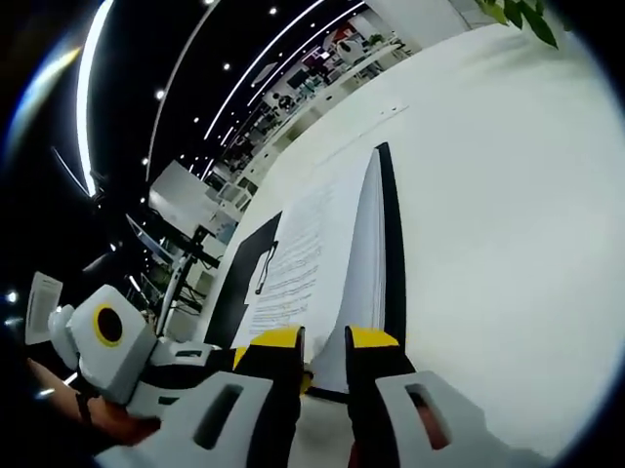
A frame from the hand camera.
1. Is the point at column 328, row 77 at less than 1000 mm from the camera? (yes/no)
No
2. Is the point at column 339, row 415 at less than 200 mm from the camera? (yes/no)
Yes
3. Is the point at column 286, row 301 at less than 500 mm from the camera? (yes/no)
Yes
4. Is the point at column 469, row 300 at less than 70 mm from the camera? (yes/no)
No
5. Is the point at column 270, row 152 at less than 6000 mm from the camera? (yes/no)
Yes
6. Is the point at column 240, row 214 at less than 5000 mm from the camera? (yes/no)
Yes
